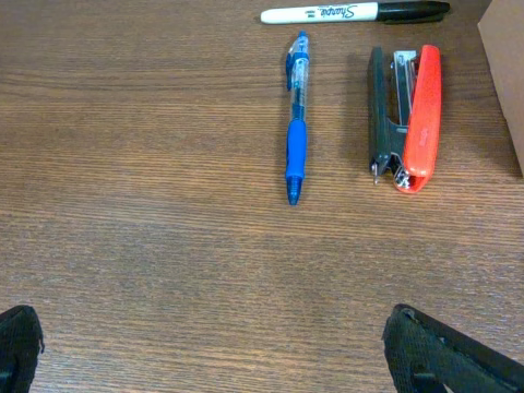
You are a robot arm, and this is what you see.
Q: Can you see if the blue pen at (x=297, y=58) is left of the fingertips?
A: No.
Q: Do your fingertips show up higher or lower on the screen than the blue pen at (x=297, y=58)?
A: The fingertips are lower in the image.
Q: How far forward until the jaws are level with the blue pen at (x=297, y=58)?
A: 19.8cm from the fingertips.
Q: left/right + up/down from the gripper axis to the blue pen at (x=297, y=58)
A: The gripper should go 5.7cm to the right and 5.0cm up.
